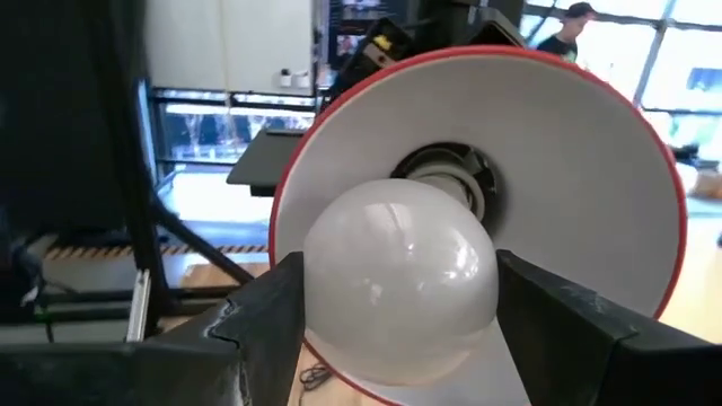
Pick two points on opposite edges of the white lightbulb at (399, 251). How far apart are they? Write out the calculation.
Real size ≈ 5.7 cm
Edges: (398, 179), (403, 384)
Apparent size = √((403 - 398)² + (384 - 179)²) = 205 px
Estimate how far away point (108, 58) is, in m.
0.53
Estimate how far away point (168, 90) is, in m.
2.85
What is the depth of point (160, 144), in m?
3.01
